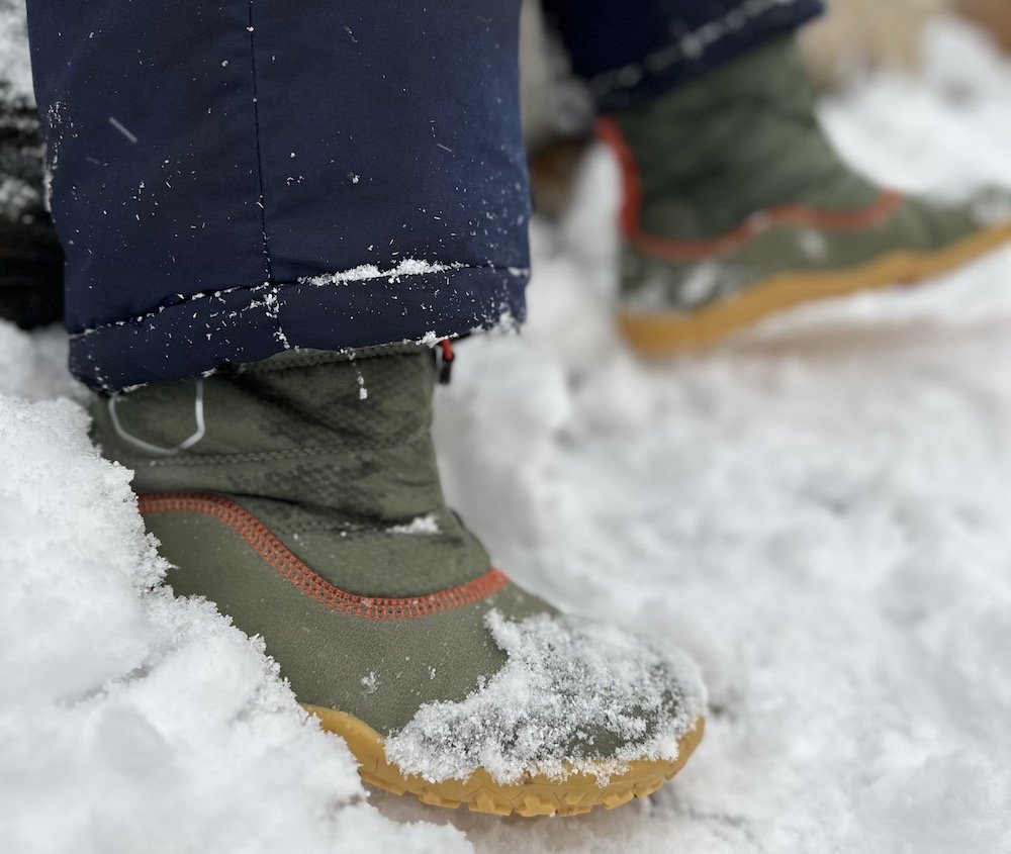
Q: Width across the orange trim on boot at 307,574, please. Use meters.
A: 0.009 metres
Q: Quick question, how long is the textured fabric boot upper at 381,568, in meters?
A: 0.224 metres
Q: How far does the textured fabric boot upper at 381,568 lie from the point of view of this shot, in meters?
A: 0.463 metres
